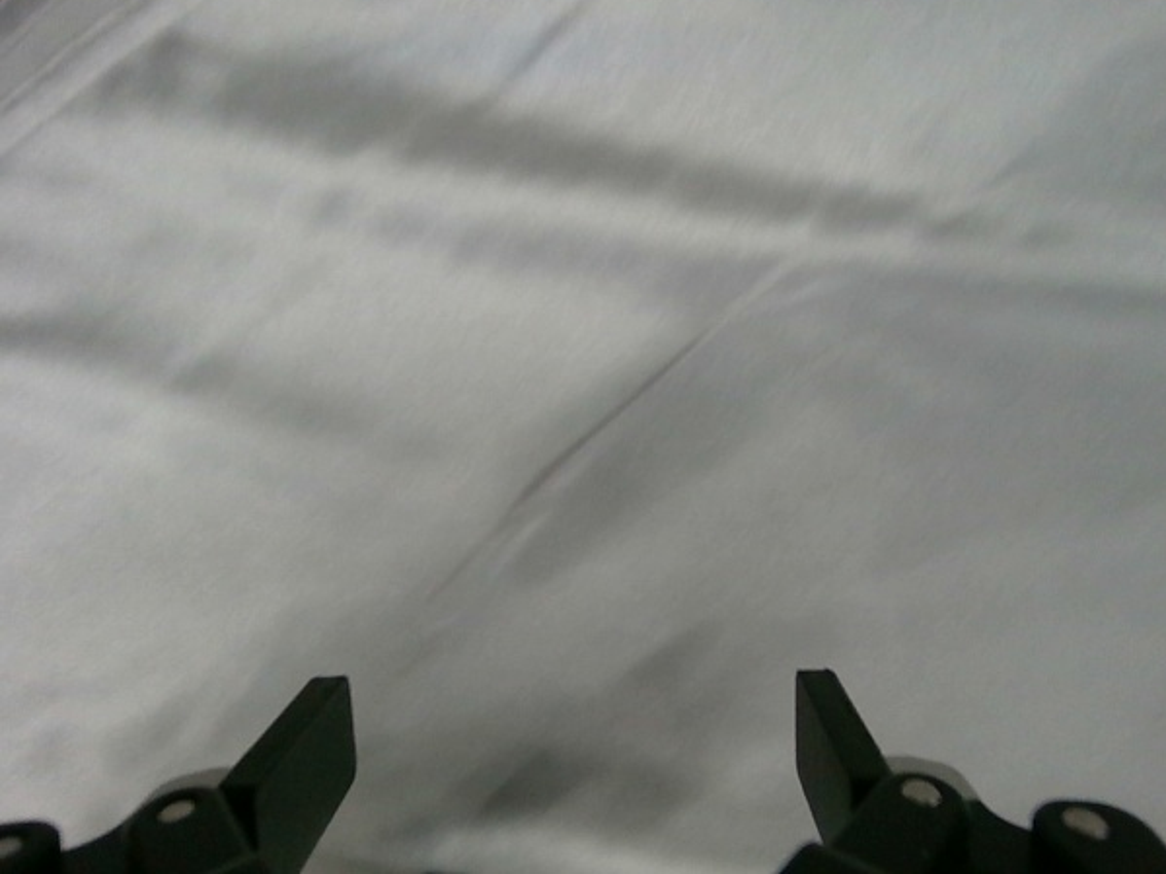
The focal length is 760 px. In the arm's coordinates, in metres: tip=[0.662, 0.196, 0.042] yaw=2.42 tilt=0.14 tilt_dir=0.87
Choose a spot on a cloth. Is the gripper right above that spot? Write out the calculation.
Cloth: pixel (555, 339)
Going straight down, the gripper lands at: (586, 585)
Gap right in the image ≈ -0.006 m
Gap up in the image ≈ 0.068 m
Image right, in the arm's axes = (cos(yaw), sin(yaw)) = (cos(2.42), sin(2.42)) = (-0.751, 0.661)
Image up, in the arm's axes = (-sin(yaw), cos(yaw)) = (-0.661, -0.751)
Move = gap right * image right + gap up * image up = -0.006 * (-0.751, 0.661) + 0.068 * (-0.661, -0.751) = (-0.040, -0.055) m
Target = tip + move = (0.662, 0.196) + (-0.040, -0.055) = (0.622, 0.141) m
Distance to move = sqrt((-0.040)^2 + (-0.055)^2) = 0.068 m
Lined up (within 0.02 m)? 0.068 >= 0.02, so no
